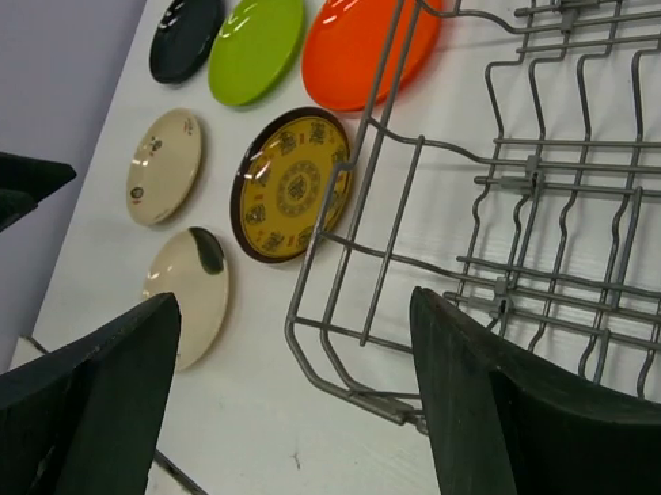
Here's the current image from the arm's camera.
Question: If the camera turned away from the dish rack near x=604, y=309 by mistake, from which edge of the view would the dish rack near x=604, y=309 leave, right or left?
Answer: right

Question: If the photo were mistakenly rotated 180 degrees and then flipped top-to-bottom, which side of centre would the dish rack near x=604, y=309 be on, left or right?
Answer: left

